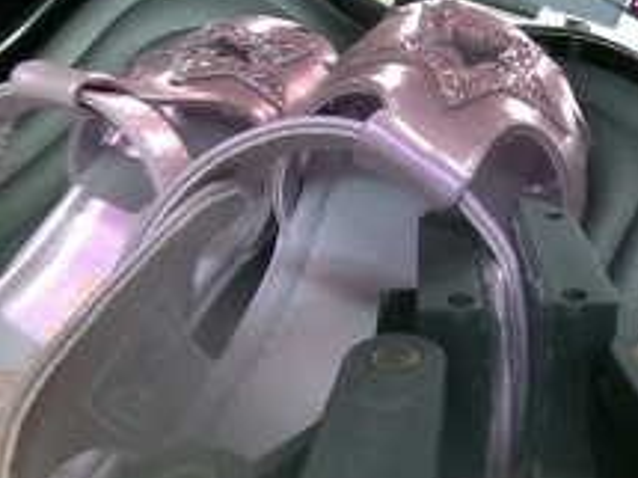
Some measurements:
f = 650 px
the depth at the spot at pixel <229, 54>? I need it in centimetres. 19.6 cm.
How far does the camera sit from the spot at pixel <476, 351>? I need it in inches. 3.0 in.
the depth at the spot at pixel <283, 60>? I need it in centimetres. 19.8 cm.
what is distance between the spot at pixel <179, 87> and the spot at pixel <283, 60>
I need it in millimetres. 34 mm.
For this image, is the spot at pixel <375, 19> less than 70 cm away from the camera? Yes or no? Yes.
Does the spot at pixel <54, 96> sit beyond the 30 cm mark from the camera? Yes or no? No.
